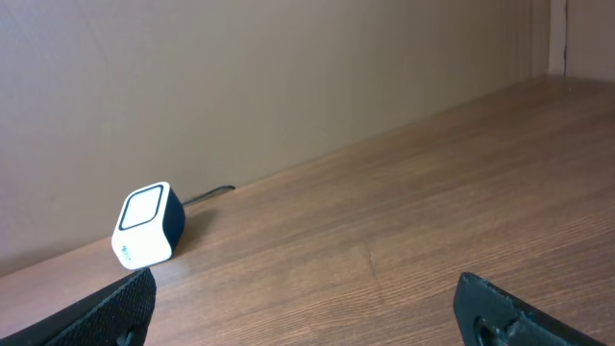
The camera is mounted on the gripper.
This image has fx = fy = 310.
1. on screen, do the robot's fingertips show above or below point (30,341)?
above
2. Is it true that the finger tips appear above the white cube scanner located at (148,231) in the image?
no
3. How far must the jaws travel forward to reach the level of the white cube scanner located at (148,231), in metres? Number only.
0.315
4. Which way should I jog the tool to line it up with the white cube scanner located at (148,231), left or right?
left
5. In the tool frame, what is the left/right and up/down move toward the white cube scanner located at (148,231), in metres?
0.238 to the left, 0.204 down
